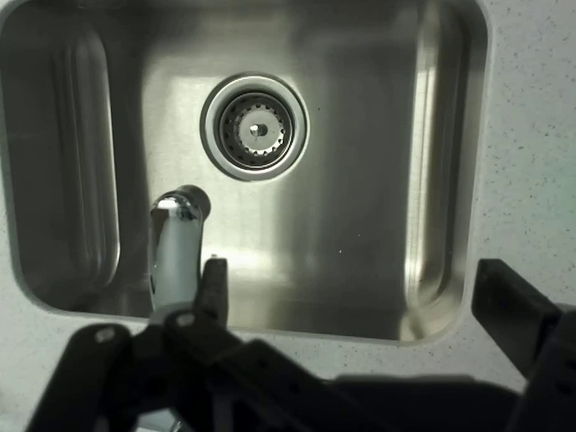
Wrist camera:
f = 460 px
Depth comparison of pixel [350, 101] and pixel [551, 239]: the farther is pixel [350, 101].
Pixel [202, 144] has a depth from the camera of 51.1 cm.
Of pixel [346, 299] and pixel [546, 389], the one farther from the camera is pixel [346, 299].
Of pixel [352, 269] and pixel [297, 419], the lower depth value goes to pixel [297, 419].
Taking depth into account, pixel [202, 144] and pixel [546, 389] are 46.1 cm apart.
